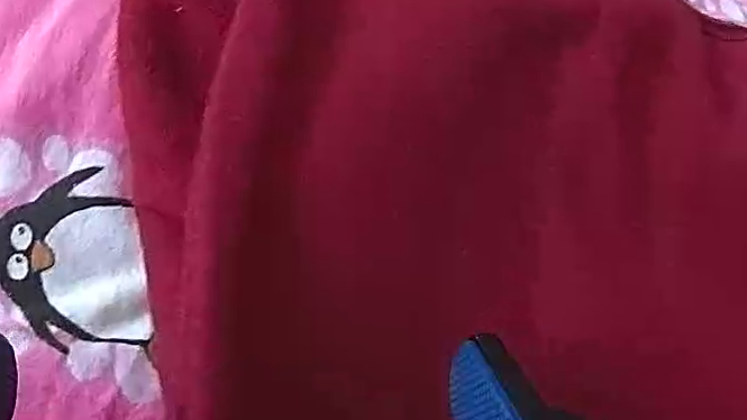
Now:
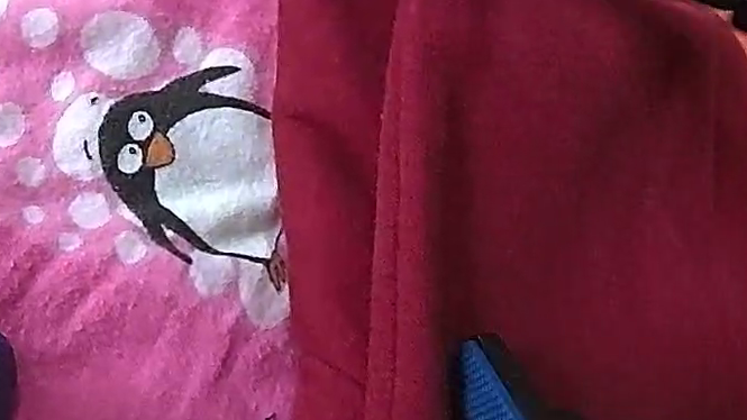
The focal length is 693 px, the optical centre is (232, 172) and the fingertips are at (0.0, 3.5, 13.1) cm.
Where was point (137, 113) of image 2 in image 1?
[17, 226]
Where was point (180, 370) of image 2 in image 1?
out of view
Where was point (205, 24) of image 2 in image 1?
[68, 128]
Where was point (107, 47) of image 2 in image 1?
out of view
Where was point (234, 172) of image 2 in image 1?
[111, 263]
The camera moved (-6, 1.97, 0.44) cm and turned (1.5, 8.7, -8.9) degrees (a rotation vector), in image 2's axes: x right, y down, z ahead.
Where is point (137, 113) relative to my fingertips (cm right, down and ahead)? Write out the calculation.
Same point in image 1: (17, 226)
Lens distortion: small
Corrected for the turn = (17, 226) rotated by (-1.5, -8.7, 8.9) degrees = (-113, 204)
Disparity in x = -113 - 137 = -250 px
Pixels from centre = -113 - 232 = -345 px
Depth = (focal length × move right - pixels from centre × move ahead) / disparity = (693 × (-6) - (-345) × 0.44) / (-250) = (-4158 - (-151.8)) / (-250) = -4006.2 / (-250) = 16.0 cm
Right of the camera = (x - centre x) × depth / focal length = (137 - 232) × 16.0 / 693 = -2.2 cm
Down from the camera = (y - centre y) × depth / focal length = (113 - 172) × 16.0 / 693 = -1.4 cm
From the fingertips = (right, down, depth) - fingertips = (-2.2, -1.4, 16.0) - (0.0, 3.5, 13.1) = (-2.2, -4.9, 2.9) cm
Between the fingers? no
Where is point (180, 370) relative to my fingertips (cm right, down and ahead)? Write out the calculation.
Same point in image 1: out of view, so can't triangulate
Depth ≈ 13.0 cm
Right of the camera = (x - centre x) × depth / focal length = (180 - 232) × 13.0 / 693 = -1.0 cm
Down from the camera = (y - centre y) × depth / focal length = (370 - 172) × 13.0 / 693 = 3.7 cm
From the fingertips = (right, down, depth) - fingertips = (-1.0, 3.7, 13.0) - (0.0, 3.5, 13.1) = (-1.0, 0.2, -0.1) cm
Between the fingers? yes
